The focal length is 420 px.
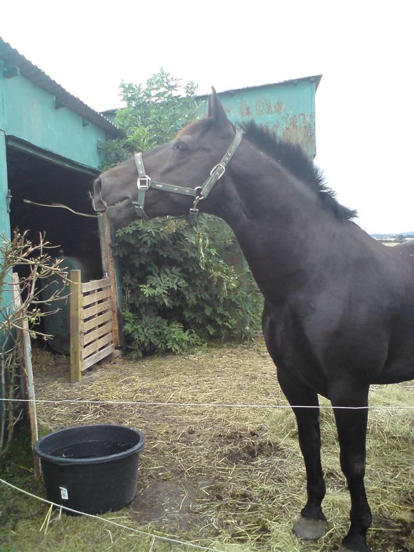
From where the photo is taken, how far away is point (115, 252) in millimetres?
6844

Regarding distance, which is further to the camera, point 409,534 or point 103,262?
point 103,262

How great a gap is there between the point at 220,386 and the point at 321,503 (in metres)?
2.84

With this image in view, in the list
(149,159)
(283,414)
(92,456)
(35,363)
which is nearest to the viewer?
(149,159)

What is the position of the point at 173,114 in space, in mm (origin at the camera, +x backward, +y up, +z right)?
(-7410, 2885, -593)

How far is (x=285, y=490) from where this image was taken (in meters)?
2.94

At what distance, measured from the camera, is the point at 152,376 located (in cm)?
585

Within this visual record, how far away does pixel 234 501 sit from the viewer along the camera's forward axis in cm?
284

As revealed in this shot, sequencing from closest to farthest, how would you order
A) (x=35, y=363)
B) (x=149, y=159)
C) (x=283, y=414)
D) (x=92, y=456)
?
(x=149, y=159) < (x=92, y=456) < (x=283, y=414) < (x=35, y=363)

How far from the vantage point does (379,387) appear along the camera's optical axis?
500cm

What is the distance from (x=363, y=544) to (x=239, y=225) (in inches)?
74.0

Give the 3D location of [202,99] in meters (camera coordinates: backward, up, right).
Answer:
(-8.38, 3.55, -0.09)

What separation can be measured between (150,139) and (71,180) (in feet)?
5.05

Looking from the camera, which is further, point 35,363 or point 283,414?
point 35,363

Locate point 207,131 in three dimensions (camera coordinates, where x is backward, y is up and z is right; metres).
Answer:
(-2.32, 0.81, 0.00)

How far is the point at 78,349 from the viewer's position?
18.5ft

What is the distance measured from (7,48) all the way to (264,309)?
336 centimetres

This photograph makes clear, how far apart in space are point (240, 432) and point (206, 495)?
0.98 metres

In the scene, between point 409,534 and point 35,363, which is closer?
point 409,534

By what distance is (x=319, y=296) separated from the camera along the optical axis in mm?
2166

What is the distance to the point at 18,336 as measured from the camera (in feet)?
10.1

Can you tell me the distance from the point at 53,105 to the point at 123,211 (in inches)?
136

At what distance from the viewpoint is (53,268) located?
8.91 ft
